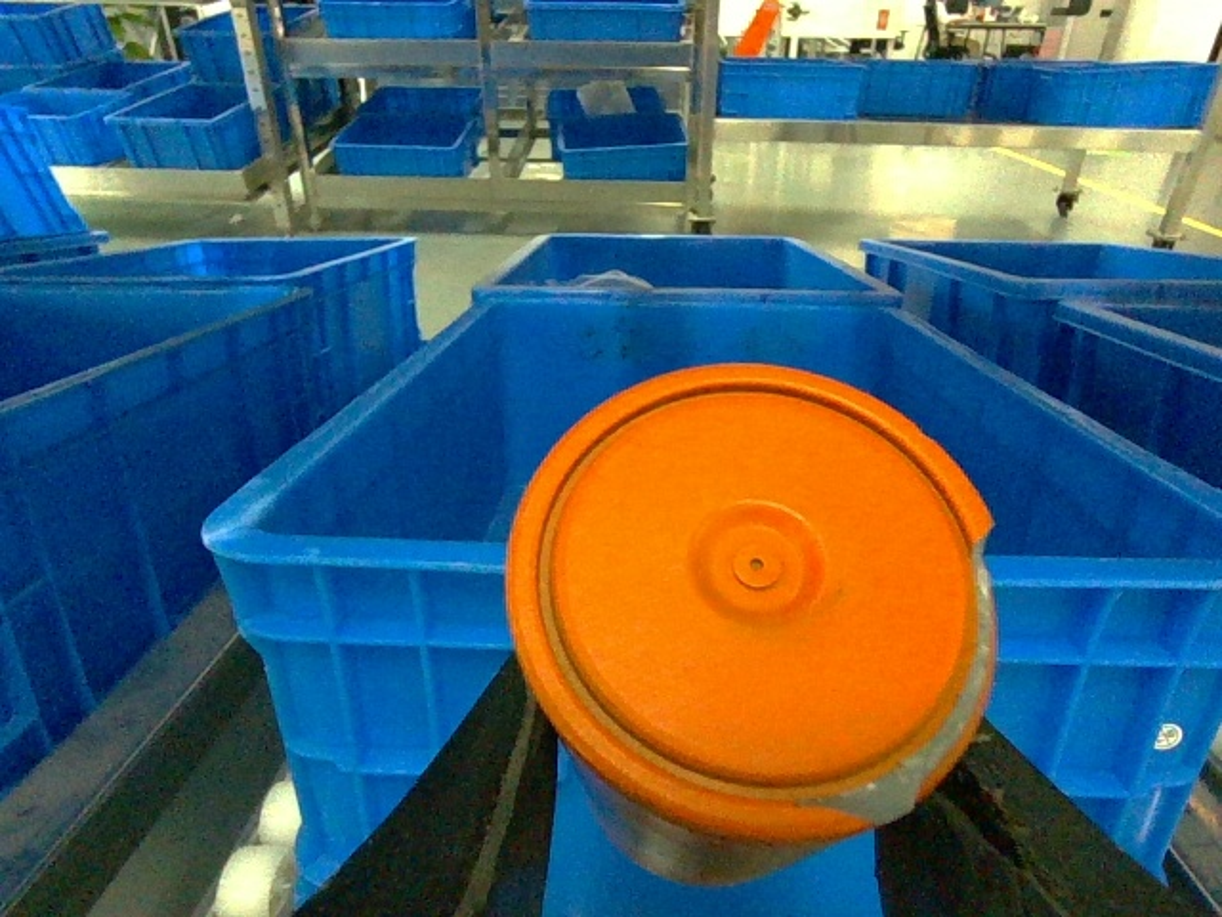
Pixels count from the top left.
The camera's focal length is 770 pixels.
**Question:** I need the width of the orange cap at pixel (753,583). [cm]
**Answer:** Probably around 4.1 centimetres.

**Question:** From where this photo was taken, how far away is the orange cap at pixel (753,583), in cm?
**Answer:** I'd say 6.4 centimetres.

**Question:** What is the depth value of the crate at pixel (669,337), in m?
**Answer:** 0.604 metres.

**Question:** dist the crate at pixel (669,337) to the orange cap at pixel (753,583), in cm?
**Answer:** Just about 55.3 centimetres.

